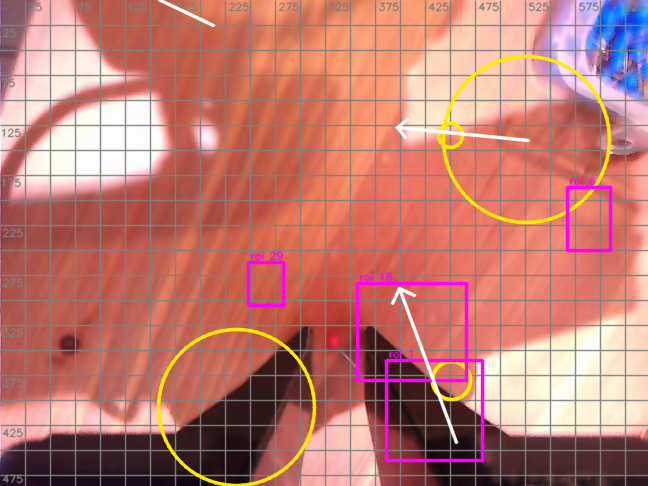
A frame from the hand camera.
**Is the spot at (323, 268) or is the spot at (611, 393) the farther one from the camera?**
the spot at (611, 393)

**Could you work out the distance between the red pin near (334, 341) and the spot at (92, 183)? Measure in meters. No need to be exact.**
0.08 metres

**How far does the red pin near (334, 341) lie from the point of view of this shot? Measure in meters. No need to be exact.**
0.13 metres

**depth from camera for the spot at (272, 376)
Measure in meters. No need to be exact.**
0.10 metres

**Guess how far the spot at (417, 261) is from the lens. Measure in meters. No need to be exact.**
0.13 metres

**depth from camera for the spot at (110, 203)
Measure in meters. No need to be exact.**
0.11 metres

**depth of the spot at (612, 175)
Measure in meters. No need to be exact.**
0.13 metres

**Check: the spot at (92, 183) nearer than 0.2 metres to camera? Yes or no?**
yes

